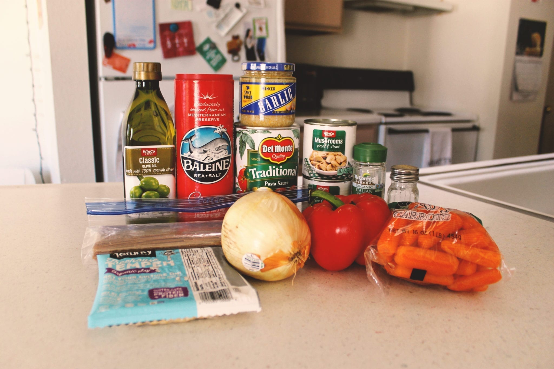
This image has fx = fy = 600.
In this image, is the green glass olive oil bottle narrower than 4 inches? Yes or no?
yes
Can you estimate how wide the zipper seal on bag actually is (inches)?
0.6
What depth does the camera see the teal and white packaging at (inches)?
23.9
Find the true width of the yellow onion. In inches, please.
4.0
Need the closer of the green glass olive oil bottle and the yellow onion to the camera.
yellow onion
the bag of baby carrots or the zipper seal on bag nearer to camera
bag of baby carrots
